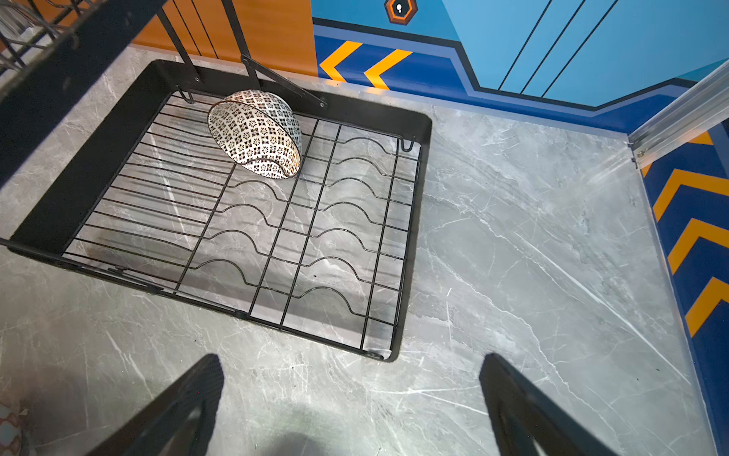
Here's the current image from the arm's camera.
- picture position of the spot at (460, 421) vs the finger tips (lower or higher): lower
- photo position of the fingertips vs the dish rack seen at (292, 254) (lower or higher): lower
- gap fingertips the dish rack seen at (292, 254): 246 millimetres
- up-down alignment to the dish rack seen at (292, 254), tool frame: down 91 millimetres
